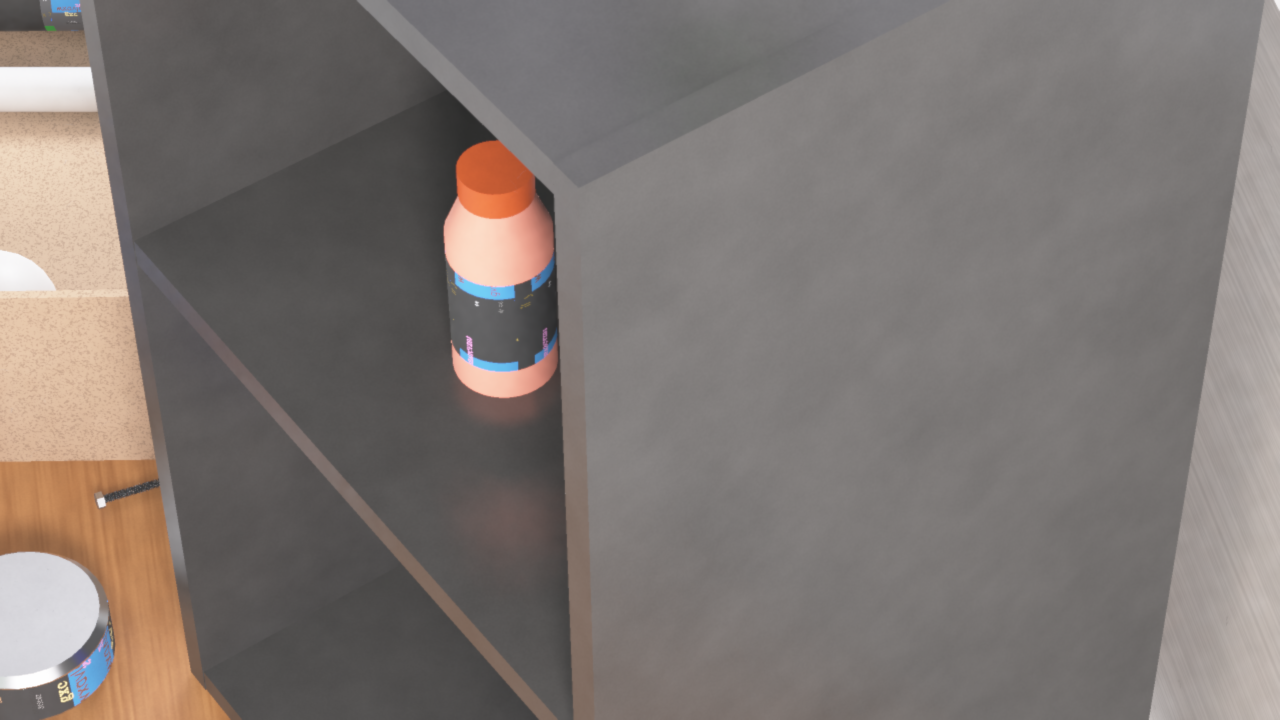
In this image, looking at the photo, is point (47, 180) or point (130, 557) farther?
point (47, 180)

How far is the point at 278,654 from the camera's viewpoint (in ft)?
5.529

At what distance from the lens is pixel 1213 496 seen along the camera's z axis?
1.551 meters

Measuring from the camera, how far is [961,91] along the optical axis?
115.6 centimetres

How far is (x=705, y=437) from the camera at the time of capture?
3.901ft

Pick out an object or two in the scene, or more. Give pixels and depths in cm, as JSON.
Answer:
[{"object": "bottle", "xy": [500, 275], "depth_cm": 135.1}]

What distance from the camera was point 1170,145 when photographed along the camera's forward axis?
1.257 m

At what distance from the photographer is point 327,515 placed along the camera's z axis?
1.662m

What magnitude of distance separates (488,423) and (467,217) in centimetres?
9.4

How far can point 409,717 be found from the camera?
165.9 centimetres

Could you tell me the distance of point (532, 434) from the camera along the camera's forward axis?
1.388 metres

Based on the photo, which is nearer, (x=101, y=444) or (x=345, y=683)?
(x=345, y=683)

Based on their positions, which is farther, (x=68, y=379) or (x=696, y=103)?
(x=68, y=379)

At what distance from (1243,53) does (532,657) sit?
1.130 ft

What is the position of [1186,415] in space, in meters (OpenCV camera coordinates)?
(0.218, 0.022, 1.390)

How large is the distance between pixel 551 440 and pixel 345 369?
3.65 inches

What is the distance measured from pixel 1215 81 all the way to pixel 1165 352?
13.8cm

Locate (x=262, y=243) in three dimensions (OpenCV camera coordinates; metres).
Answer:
(-0.158, -0.049, 1.463)
